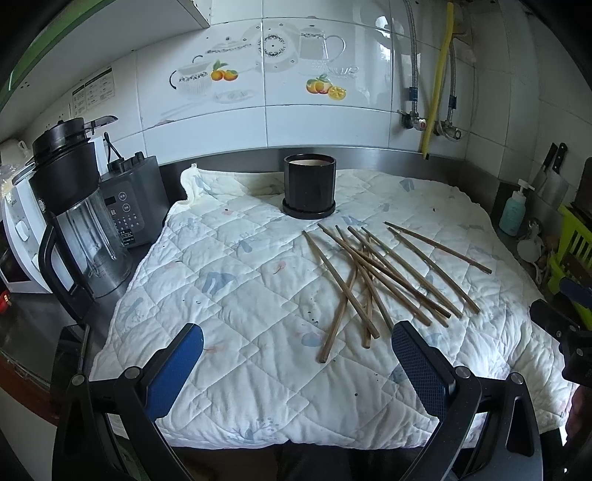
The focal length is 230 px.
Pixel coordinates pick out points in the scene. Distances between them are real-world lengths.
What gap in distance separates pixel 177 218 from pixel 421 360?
518 mm

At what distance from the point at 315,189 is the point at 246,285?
227 mm

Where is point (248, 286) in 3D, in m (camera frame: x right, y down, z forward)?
(-0.065, 0.040, 0.301)

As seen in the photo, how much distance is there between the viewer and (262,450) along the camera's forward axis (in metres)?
0.172

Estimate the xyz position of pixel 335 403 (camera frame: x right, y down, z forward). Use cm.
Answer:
(3.6, 13.8, 18.1)

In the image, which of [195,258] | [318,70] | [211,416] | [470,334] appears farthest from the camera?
[318,70]

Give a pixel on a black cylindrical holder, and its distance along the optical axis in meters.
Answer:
(309, 185), 0.411 meters

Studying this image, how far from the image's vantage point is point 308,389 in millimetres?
193

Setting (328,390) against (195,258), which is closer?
(328,390)

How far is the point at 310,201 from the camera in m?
0.432

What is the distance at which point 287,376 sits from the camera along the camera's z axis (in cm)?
20.4

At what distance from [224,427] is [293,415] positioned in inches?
2.67

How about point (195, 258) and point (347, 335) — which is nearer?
point (347, 335)

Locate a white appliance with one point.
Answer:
[19, 237]

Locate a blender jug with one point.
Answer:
(80, 229)

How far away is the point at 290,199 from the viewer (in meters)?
0.449

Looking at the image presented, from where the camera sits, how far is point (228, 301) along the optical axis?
279 mm

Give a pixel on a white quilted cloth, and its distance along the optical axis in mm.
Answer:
(229, 289), 297 mm

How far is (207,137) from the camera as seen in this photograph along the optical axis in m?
0.480

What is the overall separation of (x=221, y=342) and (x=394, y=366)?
19.1 cm

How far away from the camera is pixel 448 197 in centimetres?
52.9
